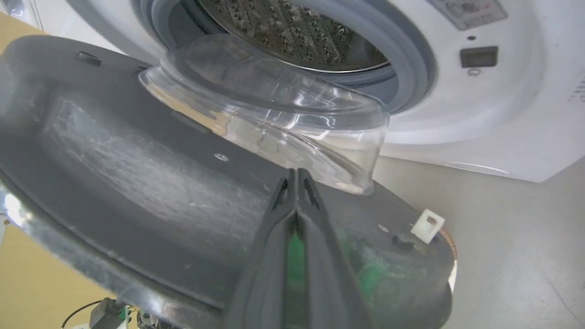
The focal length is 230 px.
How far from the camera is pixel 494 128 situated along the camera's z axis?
22.0 cm

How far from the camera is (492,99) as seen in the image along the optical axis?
18.4 centimetres

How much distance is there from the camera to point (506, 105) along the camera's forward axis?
0.18 m

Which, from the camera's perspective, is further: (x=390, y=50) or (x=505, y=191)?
(x=505, y=191)

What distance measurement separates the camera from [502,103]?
0.590 feet

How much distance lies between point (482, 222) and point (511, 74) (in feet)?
1.60

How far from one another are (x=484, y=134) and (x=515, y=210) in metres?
0.37

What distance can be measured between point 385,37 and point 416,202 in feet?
1.78

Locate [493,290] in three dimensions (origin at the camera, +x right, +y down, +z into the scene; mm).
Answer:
(432, 277, 452)

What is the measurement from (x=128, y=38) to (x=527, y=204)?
799 millimetres

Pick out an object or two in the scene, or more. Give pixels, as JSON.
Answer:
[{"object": "glass bowl", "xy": [274, 104]}, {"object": "steel drum", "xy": [293, 32]}]

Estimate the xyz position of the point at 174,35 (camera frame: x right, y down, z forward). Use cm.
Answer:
(-15.7, -17.0, 29.8)

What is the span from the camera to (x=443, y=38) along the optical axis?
0.14 m

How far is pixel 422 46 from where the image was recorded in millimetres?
155

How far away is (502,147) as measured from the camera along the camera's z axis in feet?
0.87

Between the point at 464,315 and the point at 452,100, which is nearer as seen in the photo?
the point at 452,100

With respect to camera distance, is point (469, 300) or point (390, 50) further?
point (469, 300)

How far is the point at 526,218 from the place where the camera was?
44.3cm
